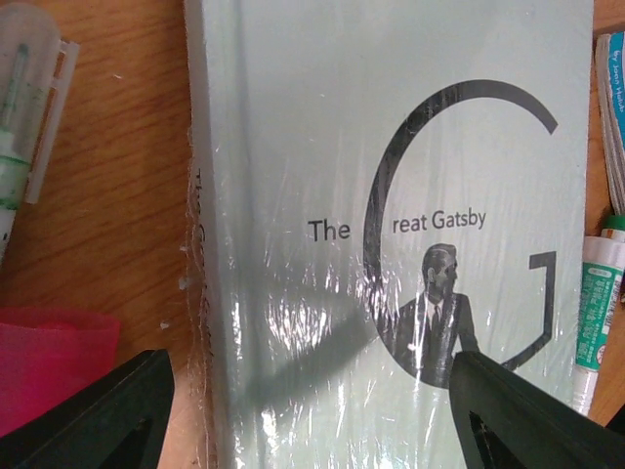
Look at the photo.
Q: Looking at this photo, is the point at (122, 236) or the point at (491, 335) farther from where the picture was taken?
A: The point at (491, 335)
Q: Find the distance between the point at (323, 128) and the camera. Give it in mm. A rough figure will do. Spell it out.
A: Ninety-eight millimetres
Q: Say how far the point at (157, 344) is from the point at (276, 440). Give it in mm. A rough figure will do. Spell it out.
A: Forty-one millimetres
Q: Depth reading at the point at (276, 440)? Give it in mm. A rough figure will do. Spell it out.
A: Ninety-five millimetres
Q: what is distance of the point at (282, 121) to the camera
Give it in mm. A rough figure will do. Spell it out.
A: Ninety-three millimetres
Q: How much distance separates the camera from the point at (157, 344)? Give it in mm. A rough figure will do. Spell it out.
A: One hundred four millimetres
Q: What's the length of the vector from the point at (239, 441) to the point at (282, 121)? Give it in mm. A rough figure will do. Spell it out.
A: Seventy-seven millimetres
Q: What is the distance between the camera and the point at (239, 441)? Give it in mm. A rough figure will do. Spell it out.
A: Ninety millimetres
